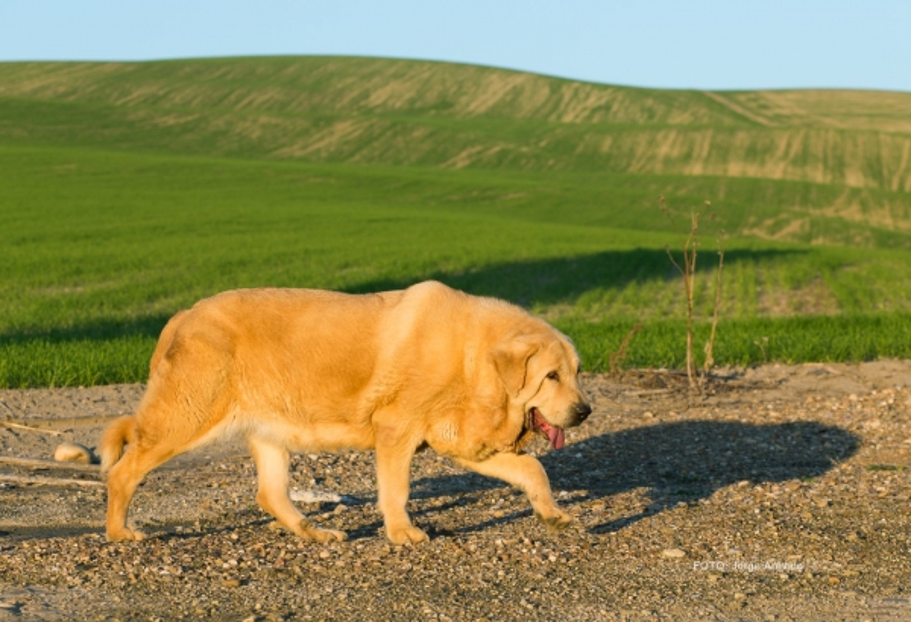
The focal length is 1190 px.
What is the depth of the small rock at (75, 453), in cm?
1030.5
